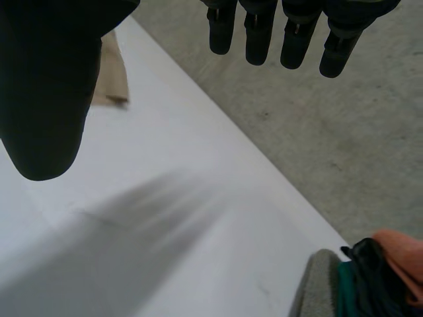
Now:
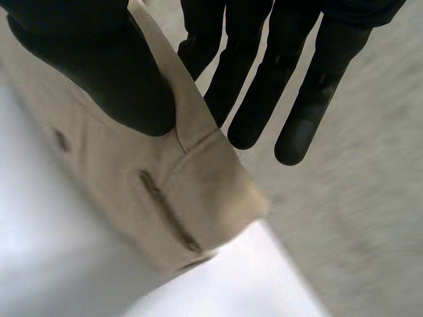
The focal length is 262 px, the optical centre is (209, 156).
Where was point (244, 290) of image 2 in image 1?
[241, 190]
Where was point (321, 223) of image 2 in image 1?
[306, 131]
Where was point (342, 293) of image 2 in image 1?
[331, 193]
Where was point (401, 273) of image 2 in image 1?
[383, 161]
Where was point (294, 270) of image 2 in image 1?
[285, 180]
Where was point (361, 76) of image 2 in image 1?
out of view
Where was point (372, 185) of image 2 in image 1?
[351, 83]
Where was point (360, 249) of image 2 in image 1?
[345, 148]
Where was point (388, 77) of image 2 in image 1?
out of view
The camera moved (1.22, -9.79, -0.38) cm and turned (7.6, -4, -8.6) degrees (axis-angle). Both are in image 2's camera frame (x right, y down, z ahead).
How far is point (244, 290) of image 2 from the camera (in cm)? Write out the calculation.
Same point in image 1: (241, 190)
Lens distortion: small
Corrected for the turn = (241, 190) rotated by (-7.6, 4, 8.6) degrees = (253, 233)
Disparity in y = 233 - 290 = -57 px
Pixels from centre = 233 - 156 = 77 px
Depth = (focal length * move down - pixels from centre * move ahead) / disparity = (262 * (-9.79) - 77 * (-0.38)) / (-57) = (-2564.98 - (-29.26)) / (-57) = -2535.72 / (-57) = 44.5 cm
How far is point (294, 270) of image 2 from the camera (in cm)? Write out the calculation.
Same point in image 1: (285, 180)
Lens distortion: small
Corrected for the turn = (285, 180) rotated by (-7.6, 4, 8.6) degrees = (300, 230)
Disparity in y = 230 - 270 = -40 px
Pixels from centre = 230 - 156 = 74 px
Depth = (focal length * move down - pixels from centre * move ahead) / disparity = (262 * (-9.79) - 74 * (-0.38)) / (-40) = (-2564.98 - (-28.12)) / (-40) = -2536.86 / (-40) = 63.4 cm
